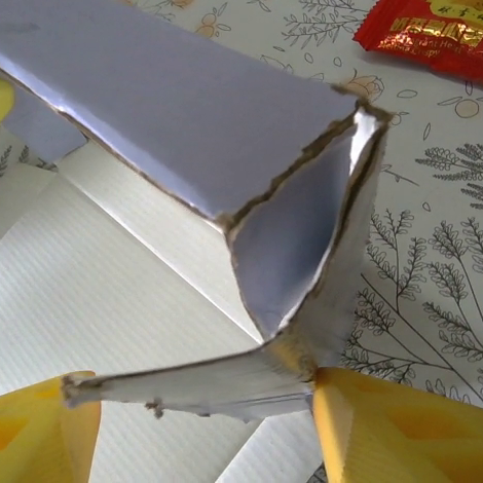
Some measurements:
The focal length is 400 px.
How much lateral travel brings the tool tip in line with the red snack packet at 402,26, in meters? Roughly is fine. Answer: right: 0.09
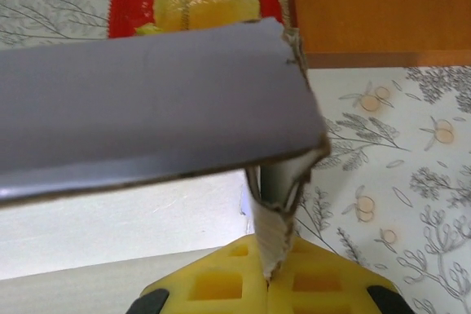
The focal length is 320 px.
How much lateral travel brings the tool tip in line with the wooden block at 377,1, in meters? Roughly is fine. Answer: right: 0.07
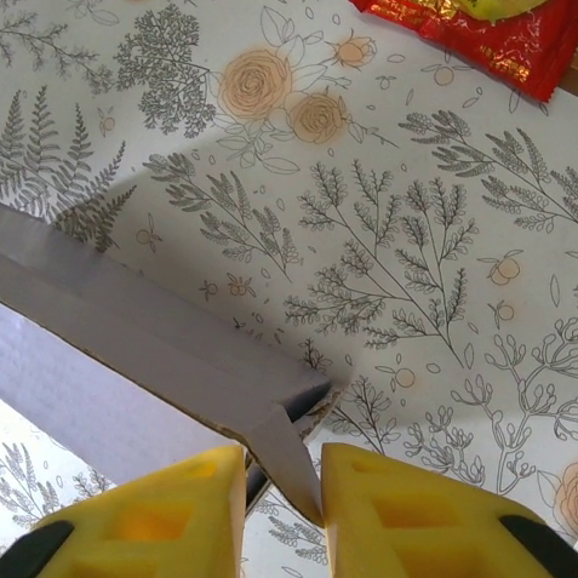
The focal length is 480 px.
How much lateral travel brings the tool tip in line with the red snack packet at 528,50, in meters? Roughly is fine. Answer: right: 0.11
